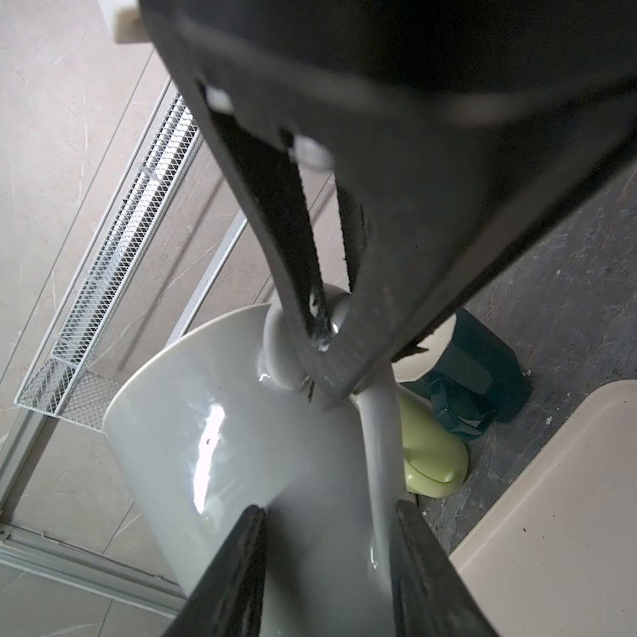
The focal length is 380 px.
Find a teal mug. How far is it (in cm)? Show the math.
Position in the image: (468, 376)
Edge pixels: (433, 411), (503, 342)
Span in the image = sqrt((503 - 433)^2 + (411 - 342)^2) = 98 px
Real span: about 9.0 cm
Distance = focal length * real span / span in the image = 380 * 9.0 / 98 = 34.9 cm
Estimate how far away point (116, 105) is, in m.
0.487
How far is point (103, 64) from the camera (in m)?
0.475
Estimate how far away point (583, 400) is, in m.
0.299
